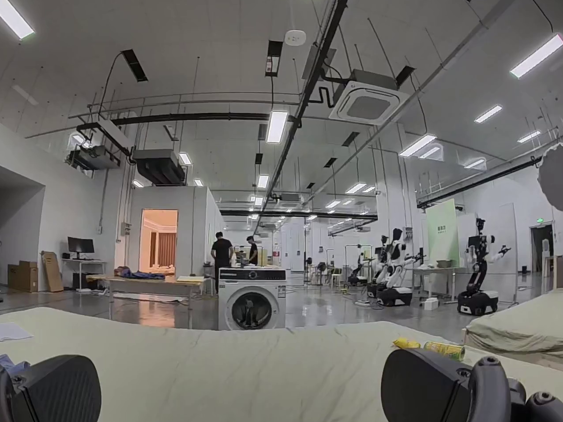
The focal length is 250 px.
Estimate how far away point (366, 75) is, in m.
2.97
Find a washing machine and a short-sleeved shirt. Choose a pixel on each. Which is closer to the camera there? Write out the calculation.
Washing machine: pixel (250, 292), depth ≈ 217.2 cm
Short-sleeved shirt: pixel (221, 248), depth ≈ 627.7 cm
Comparison: 217.2 < 627.7
Answer: washing machine
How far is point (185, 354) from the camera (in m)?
0.80
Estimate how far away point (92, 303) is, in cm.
416.0
